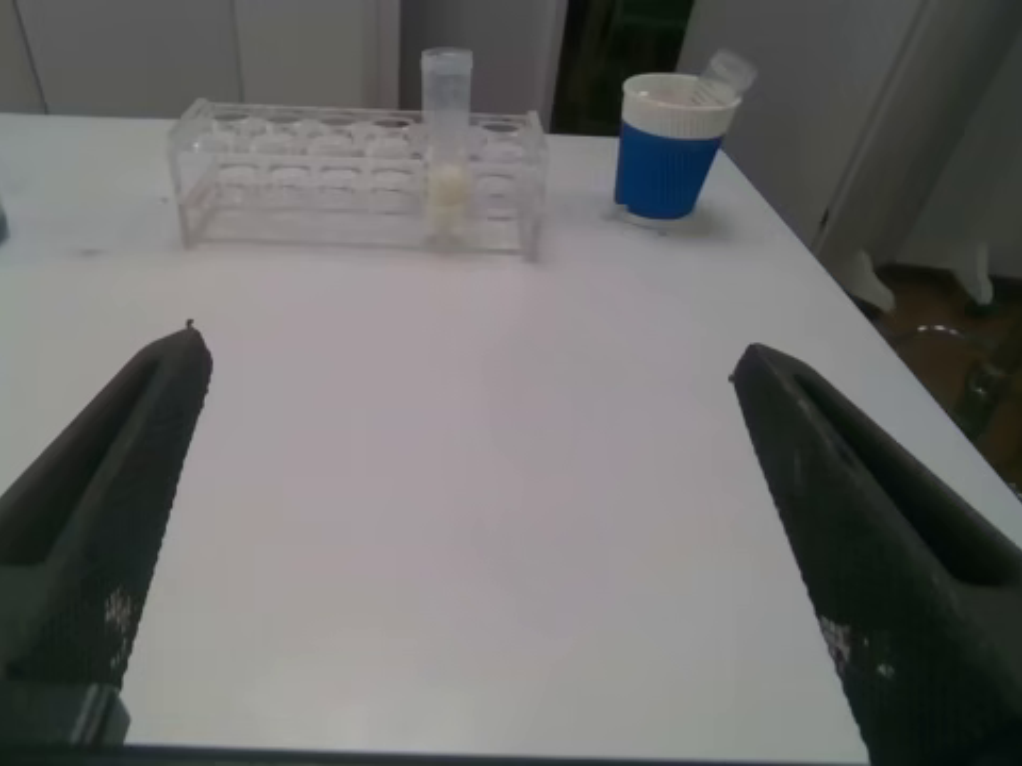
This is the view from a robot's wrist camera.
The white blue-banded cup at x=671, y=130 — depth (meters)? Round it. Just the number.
0.45
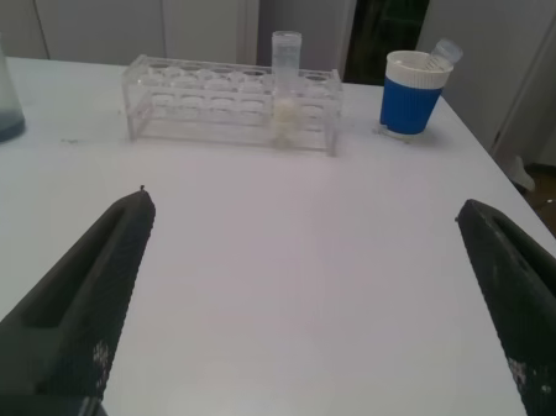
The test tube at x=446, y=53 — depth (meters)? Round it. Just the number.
0.46
